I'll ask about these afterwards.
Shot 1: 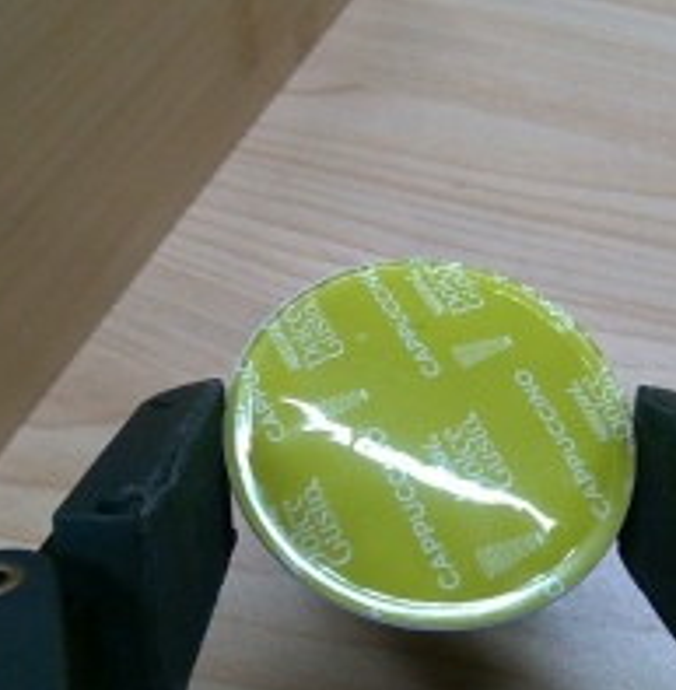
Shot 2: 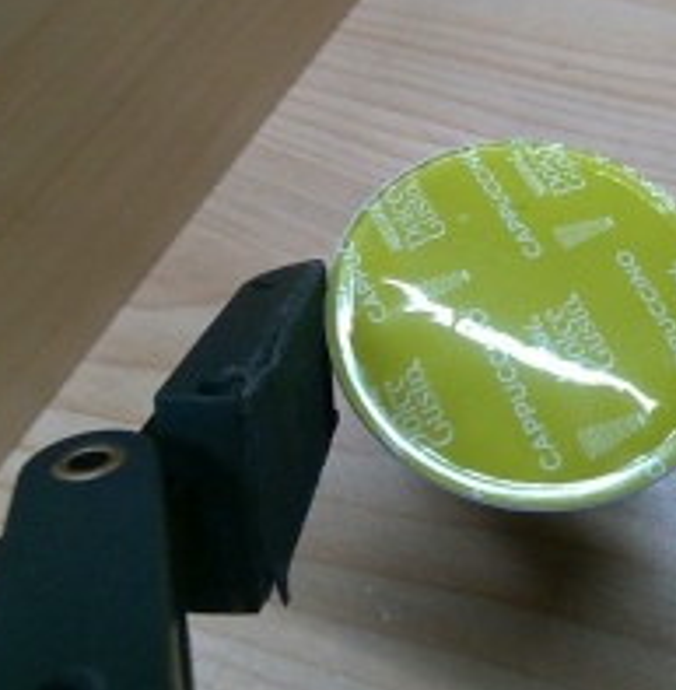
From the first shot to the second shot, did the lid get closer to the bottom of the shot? No
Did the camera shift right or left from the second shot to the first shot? Right
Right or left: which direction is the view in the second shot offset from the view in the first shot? Left
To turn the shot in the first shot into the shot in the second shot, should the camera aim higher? No
